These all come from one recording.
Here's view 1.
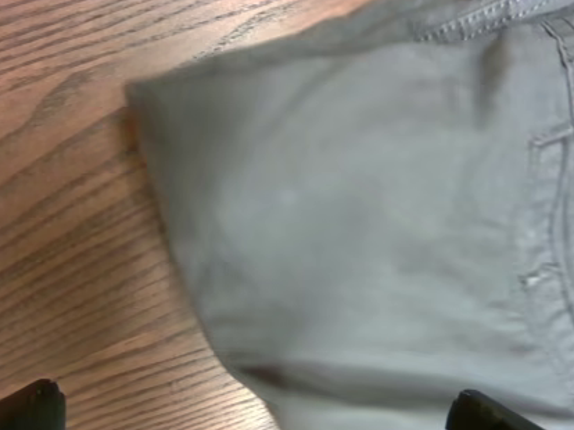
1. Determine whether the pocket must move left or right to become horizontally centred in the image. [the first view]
Left.
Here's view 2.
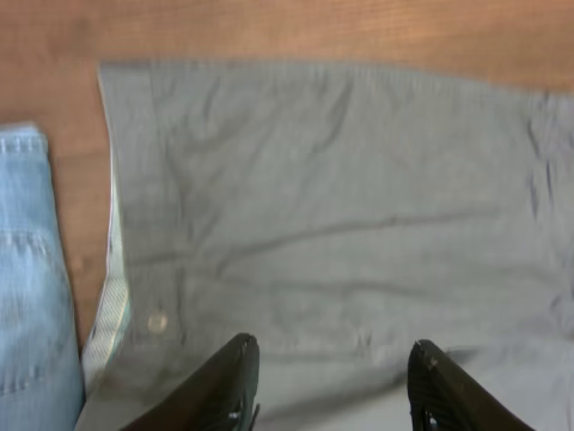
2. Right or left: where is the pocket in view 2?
Left.
